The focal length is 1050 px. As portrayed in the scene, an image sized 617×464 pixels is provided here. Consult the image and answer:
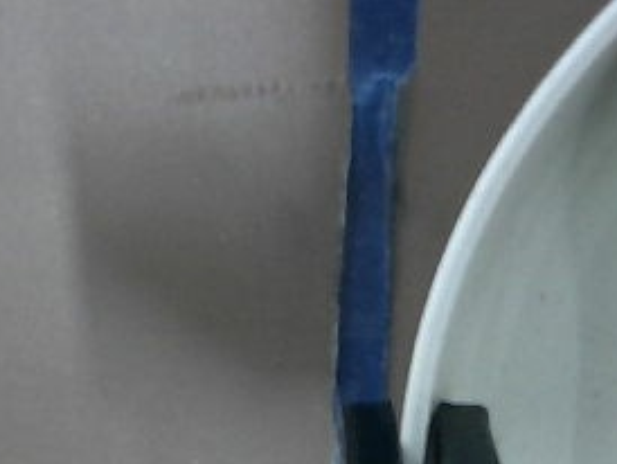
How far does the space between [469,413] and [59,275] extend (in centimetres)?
6.7

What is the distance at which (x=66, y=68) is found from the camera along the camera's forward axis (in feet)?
0.51

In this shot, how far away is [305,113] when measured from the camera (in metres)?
0.16

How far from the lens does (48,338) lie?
0.557 ft

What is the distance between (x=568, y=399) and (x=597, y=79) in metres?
0.05

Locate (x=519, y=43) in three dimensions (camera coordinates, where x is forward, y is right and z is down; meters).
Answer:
(0.154, 0.031, -0.028)

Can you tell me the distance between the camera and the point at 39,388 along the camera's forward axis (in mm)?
173

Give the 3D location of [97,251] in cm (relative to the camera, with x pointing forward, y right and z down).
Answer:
(16.5, -3.3, 0.3)

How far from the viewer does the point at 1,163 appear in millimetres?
160

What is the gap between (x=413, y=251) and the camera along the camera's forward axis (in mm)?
165

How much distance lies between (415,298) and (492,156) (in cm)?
2.6

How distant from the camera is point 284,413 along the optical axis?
0.17 m

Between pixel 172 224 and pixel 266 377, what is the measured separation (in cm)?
3.0

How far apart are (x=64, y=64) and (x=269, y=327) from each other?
52 mm

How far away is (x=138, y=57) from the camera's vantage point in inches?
6.09

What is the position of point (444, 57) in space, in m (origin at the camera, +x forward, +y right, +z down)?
(0.155, 0.020, -0.026)

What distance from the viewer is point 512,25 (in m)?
0.15

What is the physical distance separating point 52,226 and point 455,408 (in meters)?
0.07
